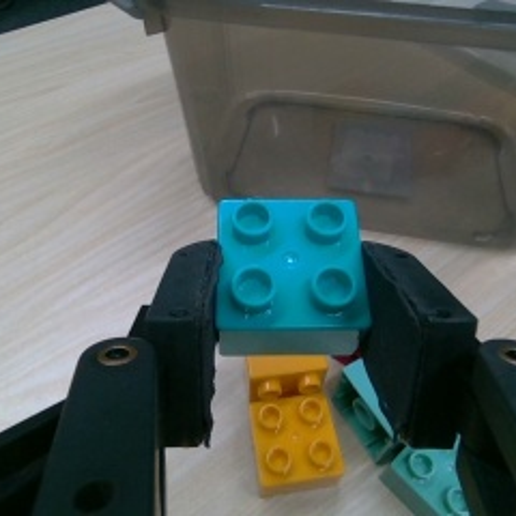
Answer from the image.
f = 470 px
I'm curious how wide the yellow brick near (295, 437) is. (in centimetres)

Approximately 3.1cm.

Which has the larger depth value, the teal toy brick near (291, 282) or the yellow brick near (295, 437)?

The yellow brick.

